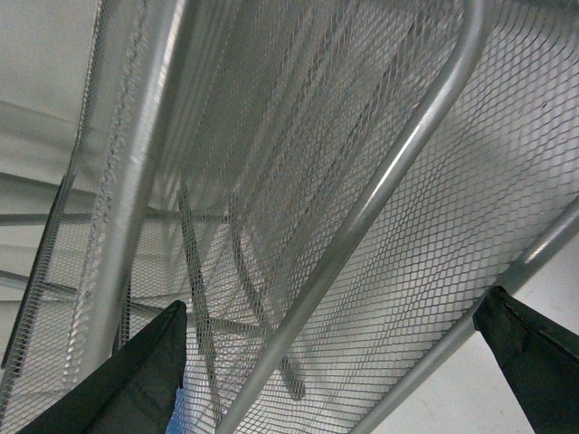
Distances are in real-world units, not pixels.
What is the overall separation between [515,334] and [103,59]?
377 mm

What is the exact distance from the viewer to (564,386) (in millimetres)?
74

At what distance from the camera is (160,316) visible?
8.9 cm

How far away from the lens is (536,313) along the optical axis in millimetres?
85

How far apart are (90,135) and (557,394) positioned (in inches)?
16.06

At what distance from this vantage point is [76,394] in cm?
6.7

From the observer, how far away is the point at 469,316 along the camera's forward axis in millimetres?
107

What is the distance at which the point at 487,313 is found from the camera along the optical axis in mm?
99

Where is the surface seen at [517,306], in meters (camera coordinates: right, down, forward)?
(0.056, 0.021, 0.088)

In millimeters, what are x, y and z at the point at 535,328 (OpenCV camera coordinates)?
(55, 24, 80)

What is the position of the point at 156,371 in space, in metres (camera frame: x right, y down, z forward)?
(-0.030, 0.034, 0.081)

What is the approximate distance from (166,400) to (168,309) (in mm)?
21

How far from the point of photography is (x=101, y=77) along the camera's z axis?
33.8cm

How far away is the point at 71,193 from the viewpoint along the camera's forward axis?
1.070 ft

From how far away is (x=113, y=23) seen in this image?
0.314m

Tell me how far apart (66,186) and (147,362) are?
1.037 feet
